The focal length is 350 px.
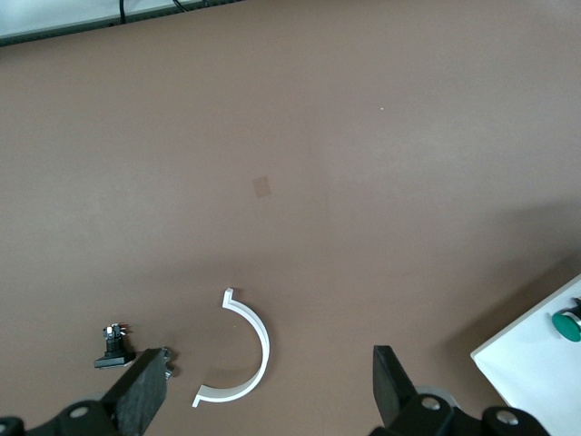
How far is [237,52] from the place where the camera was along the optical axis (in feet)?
1.736

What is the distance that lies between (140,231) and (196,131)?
0.593ft

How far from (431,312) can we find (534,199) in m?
0.228

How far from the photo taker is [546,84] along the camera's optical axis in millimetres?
508

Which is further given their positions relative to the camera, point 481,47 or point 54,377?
point 54,377

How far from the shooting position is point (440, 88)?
517 millimetres

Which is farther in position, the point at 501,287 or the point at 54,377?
the point at 54,377

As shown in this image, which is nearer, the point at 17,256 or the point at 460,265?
the point at 460,265

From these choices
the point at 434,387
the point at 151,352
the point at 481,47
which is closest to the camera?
the point at 151,352

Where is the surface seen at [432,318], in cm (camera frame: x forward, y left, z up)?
(54.0, -21.4, -14.8)

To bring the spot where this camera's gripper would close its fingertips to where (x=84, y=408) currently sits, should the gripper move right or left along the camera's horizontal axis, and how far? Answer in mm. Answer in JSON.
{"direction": "left", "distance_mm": 52}

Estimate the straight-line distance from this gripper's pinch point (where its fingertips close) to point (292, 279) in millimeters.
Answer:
384

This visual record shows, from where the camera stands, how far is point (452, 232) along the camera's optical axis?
52.9 centimetres

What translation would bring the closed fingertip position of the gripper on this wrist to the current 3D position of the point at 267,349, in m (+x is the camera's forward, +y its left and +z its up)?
(0.378, 0.030, -0.134)

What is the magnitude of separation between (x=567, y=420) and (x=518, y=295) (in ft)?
0.591

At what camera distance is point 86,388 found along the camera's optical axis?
57.6cm

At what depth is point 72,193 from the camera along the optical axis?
21.91 inches

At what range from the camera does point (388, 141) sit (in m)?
0.526

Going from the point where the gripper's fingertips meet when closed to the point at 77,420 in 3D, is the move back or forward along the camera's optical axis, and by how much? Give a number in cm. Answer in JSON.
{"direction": "back", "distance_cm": 6.5}

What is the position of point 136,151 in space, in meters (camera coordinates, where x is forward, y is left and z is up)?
(0.547, 0.245, 0.110)

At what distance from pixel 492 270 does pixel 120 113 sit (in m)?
0.621

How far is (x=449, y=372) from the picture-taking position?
0.544m

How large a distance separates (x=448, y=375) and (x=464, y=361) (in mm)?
34

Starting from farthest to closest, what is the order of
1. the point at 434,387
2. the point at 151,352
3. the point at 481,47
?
the point at 434,387, the point at 481,47, the point at 151,352

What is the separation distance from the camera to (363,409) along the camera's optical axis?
1.817 ft

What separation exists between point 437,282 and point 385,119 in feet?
0.852

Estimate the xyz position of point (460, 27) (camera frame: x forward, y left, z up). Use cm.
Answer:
(51.0, -24.5, 28.4)
